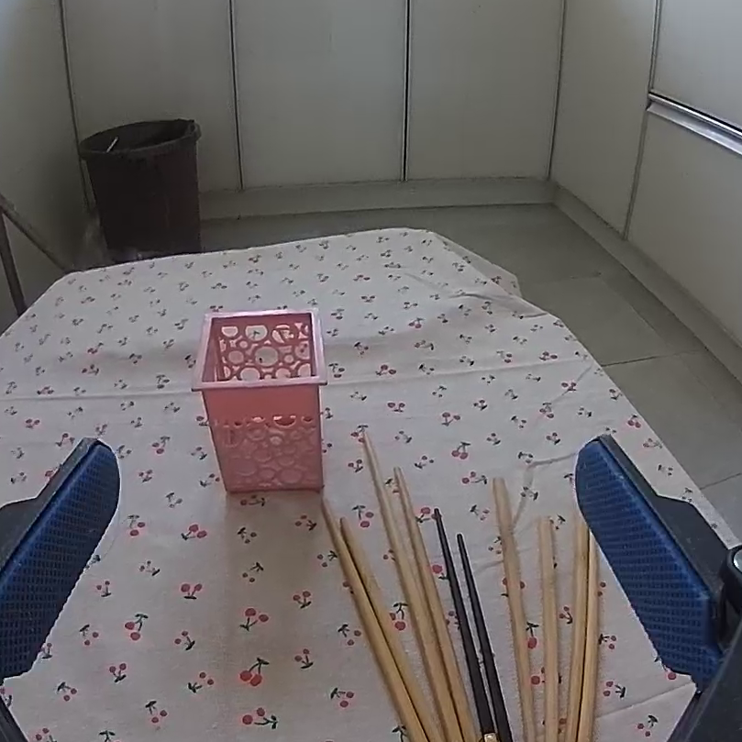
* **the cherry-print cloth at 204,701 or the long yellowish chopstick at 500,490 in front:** The cherry-print cloth.
